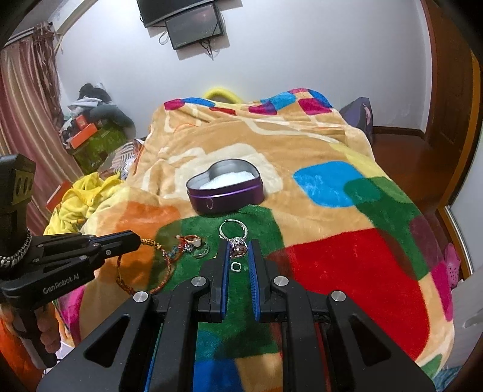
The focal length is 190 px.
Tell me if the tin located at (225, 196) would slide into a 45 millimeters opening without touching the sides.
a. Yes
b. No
b.

